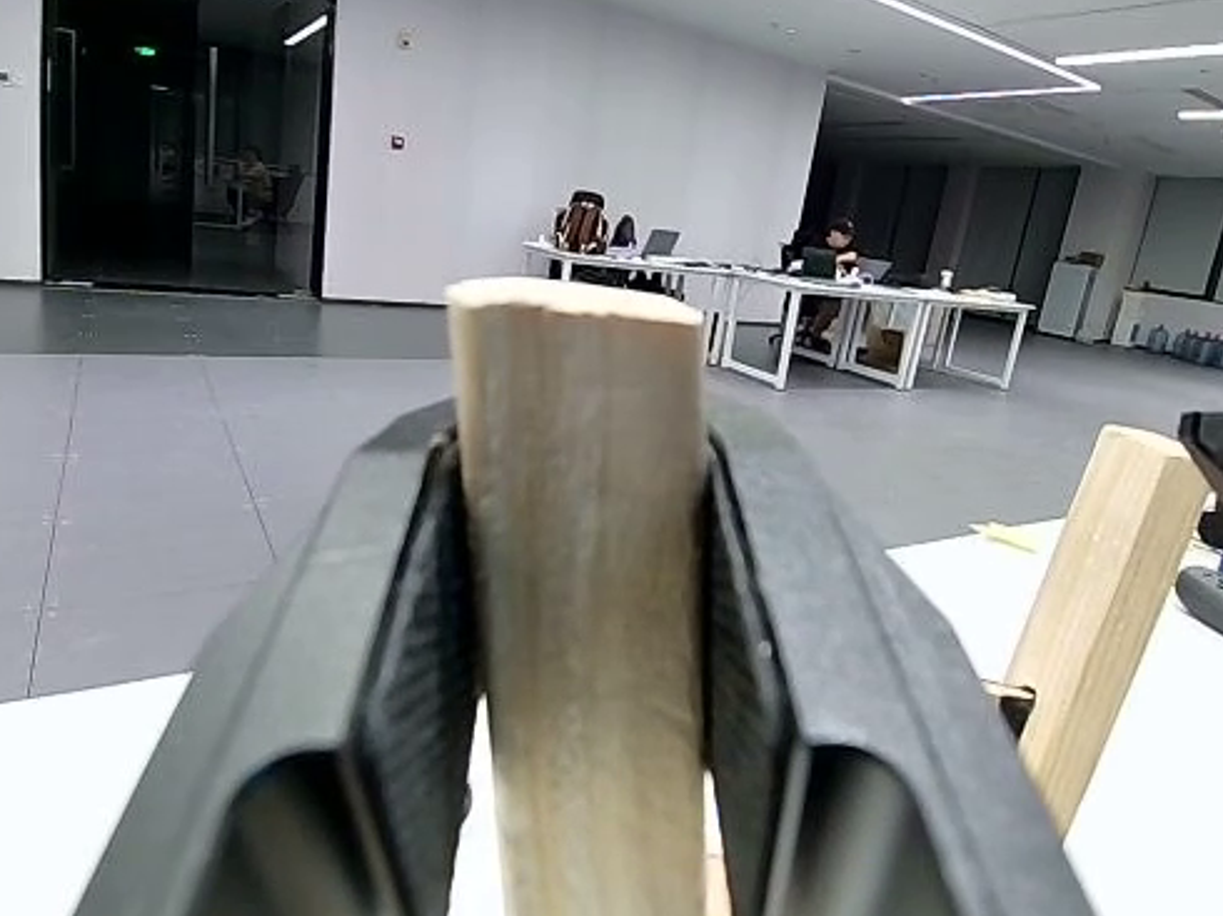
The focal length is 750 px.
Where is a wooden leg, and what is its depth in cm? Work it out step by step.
Location: (577, 378)
Opposite edges: (483, 625), (700, 616)
Apparent size = √((700 − 483)² + (625 − 616)²) = 217 px
Actual size ≈ 2.2 cm
Distance from the camera = focal length × actual size ÷ apparent size = 750 × 2.2 ÷ 217 = 7.6 cm
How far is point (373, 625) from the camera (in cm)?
6.1
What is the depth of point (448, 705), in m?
0.072
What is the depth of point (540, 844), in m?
0.084
